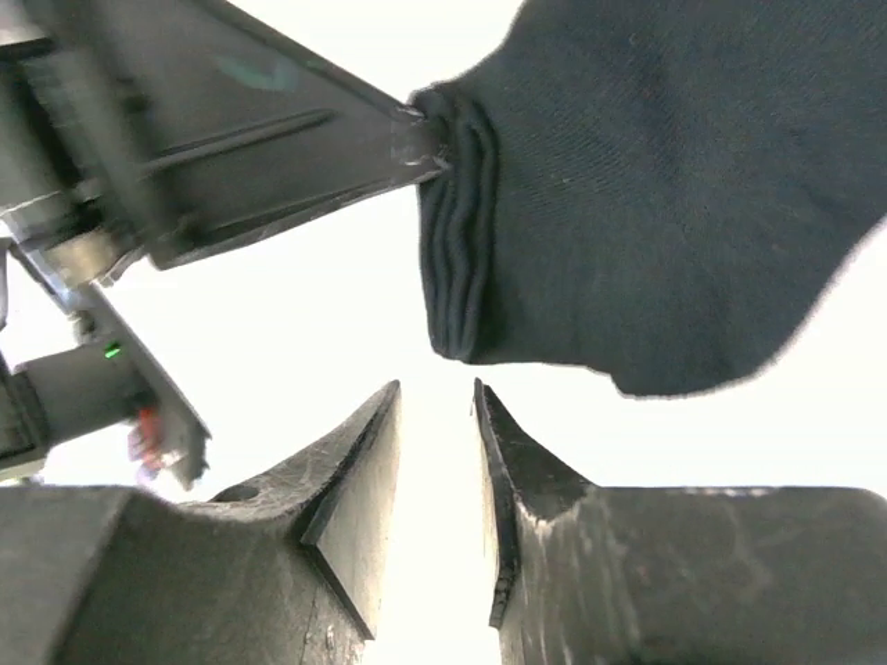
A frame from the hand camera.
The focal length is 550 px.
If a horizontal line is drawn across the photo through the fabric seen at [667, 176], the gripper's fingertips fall below it.
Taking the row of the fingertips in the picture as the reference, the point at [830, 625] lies below it.
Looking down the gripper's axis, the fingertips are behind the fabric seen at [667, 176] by 1.7 centimetres.
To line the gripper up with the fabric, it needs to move 5.0 centimetres to the right.
